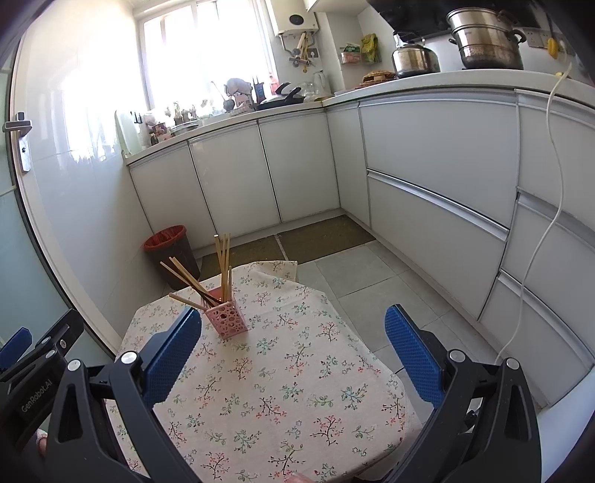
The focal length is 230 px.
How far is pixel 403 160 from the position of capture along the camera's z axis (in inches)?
28.12

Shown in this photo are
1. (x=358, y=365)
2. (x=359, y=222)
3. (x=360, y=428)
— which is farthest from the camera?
(x=359, y=222)

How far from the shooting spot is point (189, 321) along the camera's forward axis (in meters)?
0.10

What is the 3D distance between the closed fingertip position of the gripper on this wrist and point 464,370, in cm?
9.5

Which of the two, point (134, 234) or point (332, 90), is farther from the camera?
point (332, 90)

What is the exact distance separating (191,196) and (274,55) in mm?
1304

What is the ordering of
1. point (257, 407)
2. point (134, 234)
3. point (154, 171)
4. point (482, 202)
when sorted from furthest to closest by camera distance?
point (154, 171) → point (134, 234) → point (482, 202) → point (257, 407)

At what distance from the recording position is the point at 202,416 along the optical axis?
320 mm

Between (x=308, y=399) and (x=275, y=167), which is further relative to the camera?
(x=275, y=167)

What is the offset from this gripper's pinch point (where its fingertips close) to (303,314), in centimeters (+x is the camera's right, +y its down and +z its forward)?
(2.2, 12.4, 39.4)

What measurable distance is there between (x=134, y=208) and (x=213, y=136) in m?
0.60

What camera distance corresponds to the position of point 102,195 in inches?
29.47

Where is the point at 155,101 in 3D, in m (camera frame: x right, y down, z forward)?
(-1.145, -1.194, 1.366)

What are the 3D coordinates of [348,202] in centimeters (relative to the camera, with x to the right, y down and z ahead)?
(33.0, -25.8, 132.9)

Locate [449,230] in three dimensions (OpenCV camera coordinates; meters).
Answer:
(0.485, -0.048, 0.593)

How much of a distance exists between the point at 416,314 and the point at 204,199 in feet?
3.98

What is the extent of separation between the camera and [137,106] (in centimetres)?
116.1

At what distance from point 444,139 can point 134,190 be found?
4.832 ft

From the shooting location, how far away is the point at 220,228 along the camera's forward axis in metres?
1.35

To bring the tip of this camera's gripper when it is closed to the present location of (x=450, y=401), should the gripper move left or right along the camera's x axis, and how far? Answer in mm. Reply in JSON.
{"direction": "right", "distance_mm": 45}

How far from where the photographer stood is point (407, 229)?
0.83 metres

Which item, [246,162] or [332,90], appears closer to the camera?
[246,162]

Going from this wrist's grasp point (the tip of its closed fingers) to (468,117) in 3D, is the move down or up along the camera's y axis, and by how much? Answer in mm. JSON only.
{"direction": "up", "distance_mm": 351}

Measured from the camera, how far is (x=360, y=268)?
40.92 inches

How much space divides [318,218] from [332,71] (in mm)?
1159

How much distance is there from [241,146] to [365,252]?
2.884 ft

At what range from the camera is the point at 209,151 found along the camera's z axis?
1128 millimetres
